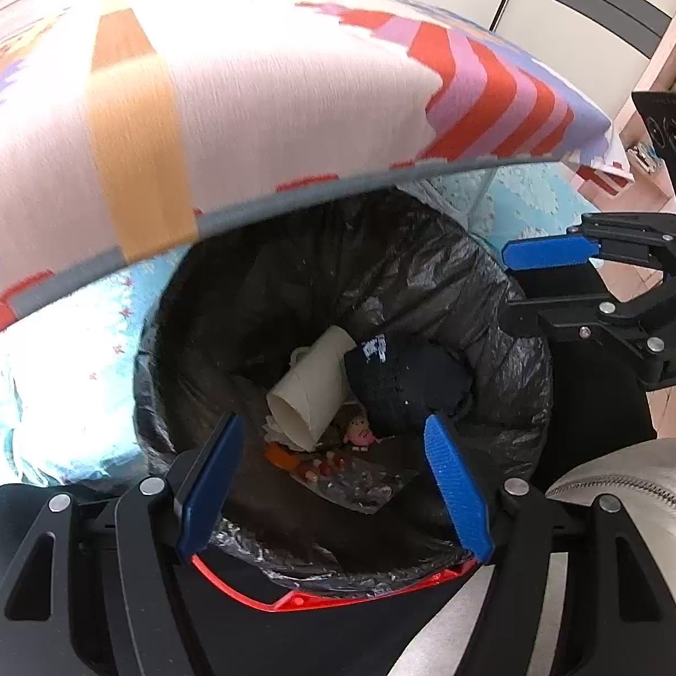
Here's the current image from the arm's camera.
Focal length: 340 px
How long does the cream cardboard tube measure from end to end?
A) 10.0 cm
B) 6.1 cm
A

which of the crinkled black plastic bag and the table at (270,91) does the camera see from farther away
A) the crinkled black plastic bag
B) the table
A

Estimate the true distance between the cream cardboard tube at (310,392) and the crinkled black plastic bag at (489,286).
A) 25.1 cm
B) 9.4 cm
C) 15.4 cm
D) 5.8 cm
C

